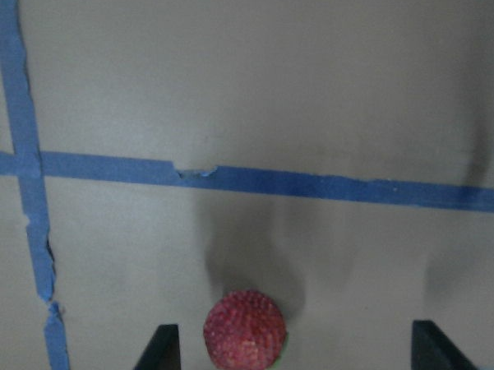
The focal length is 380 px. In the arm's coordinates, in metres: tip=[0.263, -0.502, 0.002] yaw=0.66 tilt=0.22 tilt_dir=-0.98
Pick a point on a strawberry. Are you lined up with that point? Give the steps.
Strawberry: at (243, 331)
Going straight down, the gripper lands at: (292, 320)
Gap right in the picture ≈ -0.018 m
Gap up in the picture ≈ 0.018 m (measured in the arm's xy plane; from this camera angle, the point appears below the landing spot)
Picture right, in the arm's axes = (cos(yaw), sin(yaw)) = (cos(0.66), sin(0.66)) = (0.790, 0.613)
Picture up, in the arm's axes = (-sin(yaw), cos(yaw)) = (-0.613, 0.790)
Move = gap right × picture right + gap up × picture up = -0.018 × (0.790, 0.613) + 0.018 × (-0.613, 0.790) = (-0.025, 0.003) m
New position = tip + move = (0.263, -0.502) + (-0.025, 0.003) = (0.238, -0.499) m
Distance to move = √((-0.025)² + 0.003²) = 0.025 m
Lined up (within 0.02 m)? 0.025 ≥ 0.02, so no
